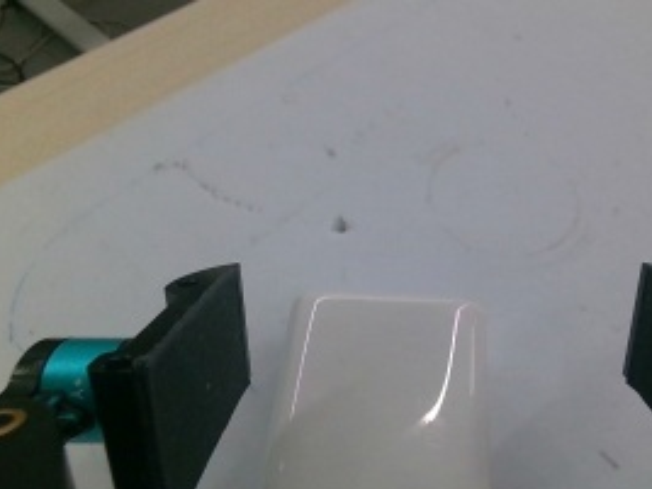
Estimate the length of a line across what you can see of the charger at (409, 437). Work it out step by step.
Actual span: about 4.4 cm
Edge pixels: (271, 437), (485, 437)
Apparent span = 485 - 271 = 214 px
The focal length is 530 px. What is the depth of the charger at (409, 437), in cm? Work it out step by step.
Depth = focal length * actual span / apparent span = 530 * 4.4 / 214 = 10.9 cm
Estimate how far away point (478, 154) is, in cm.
18.6
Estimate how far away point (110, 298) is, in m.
0.155
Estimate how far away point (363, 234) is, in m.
0.167
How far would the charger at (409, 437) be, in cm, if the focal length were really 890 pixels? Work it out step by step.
Depth = focal length * actual span / apparent span = 890 * 4.4 / 214 = 18.3 cm
